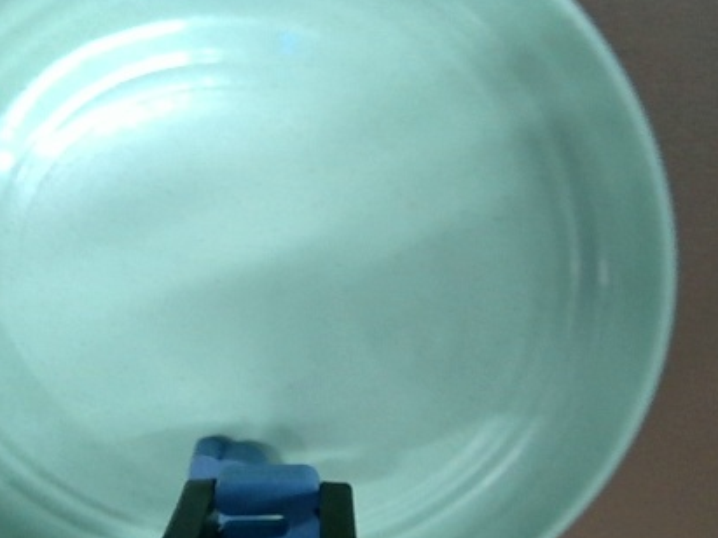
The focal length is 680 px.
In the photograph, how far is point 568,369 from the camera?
0.570ft

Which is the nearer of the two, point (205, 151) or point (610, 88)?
point (610, 88)

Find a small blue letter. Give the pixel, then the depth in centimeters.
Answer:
[264,530], 14.9 centimeters

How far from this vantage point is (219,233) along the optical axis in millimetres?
165

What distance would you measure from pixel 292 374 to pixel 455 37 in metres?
0.093

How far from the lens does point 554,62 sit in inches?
5.35

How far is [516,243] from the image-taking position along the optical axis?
169 mm

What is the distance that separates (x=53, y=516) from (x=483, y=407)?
0.415ft

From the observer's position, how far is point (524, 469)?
0.596ft

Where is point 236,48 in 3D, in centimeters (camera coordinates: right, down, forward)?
(-2.7, -4.9, 14.8)

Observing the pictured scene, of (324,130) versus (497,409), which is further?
(497,409)

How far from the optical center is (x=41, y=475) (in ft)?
0.609

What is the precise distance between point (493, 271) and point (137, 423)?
105 millimetres

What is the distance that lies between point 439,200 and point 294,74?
0.148 ft

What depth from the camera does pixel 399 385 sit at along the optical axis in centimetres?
18.3

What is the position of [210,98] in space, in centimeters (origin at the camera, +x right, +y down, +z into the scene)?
(-3.4, -3.9, 15.2)

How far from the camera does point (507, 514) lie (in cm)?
18.3

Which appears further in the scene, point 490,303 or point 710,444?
point 710,444
